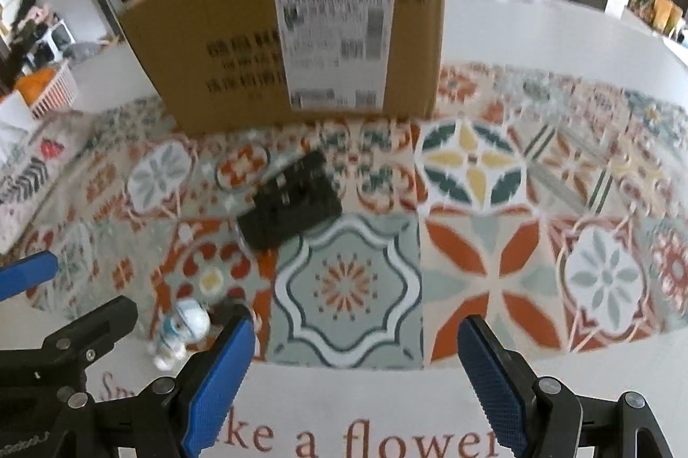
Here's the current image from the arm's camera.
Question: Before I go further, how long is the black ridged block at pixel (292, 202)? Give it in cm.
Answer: Around 6.7 centimetres long.

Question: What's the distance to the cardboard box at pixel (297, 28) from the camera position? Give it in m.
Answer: Its depth is about 0.184 metres.

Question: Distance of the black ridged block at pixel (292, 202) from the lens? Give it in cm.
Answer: That's 19.5 centimetres.

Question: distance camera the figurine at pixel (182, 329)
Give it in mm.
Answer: That's 168 millimetres.

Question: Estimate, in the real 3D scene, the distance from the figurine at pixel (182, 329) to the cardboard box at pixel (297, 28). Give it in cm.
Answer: 20.4 centimetres

